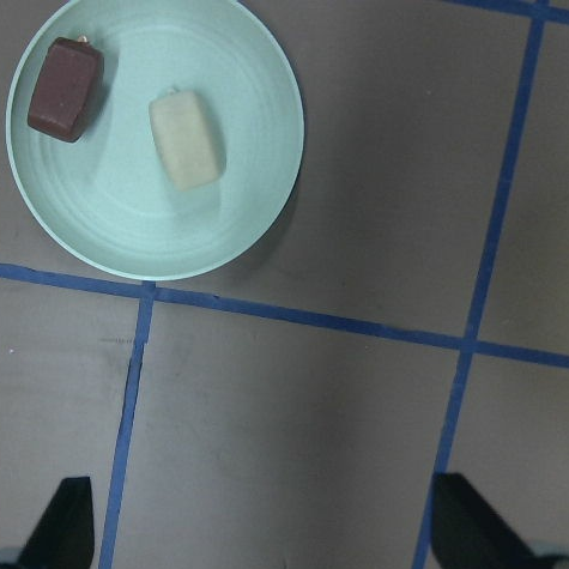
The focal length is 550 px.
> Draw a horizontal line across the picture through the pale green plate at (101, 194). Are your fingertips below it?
Yes.
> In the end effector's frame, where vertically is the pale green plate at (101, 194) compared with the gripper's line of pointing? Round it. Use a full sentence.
Measured in the wrist cam image, the pale green plate's vertical distance from the end effector's aim line is 0.10 m up.
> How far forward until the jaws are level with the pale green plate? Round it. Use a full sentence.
The pale green plate lies ahead of the gripper tips, along the gripper axis, by 0.25 m.
